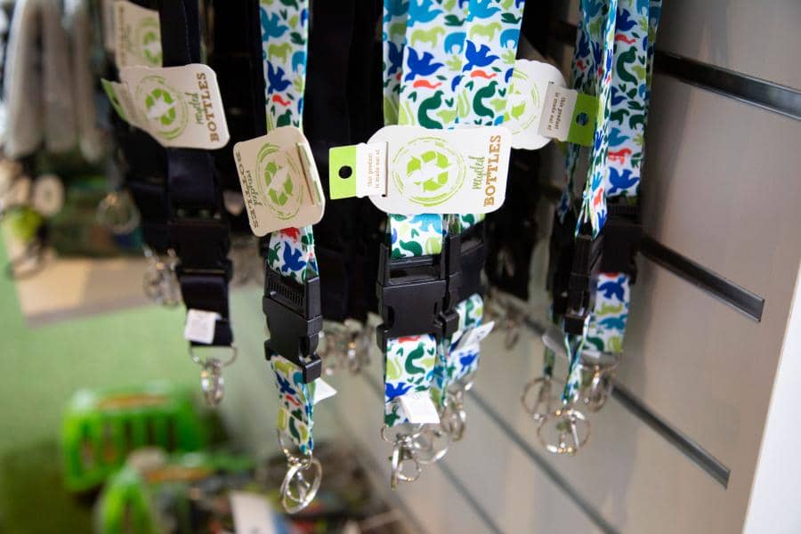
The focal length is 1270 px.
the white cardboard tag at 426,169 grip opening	3.5 cm
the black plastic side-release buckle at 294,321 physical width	2.4 cm
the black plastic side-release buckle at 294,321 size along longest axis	5.0 cm
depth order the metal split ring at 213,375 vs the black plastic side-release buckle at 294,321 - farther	the metal split ring
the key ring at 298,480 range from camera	60.3 cm
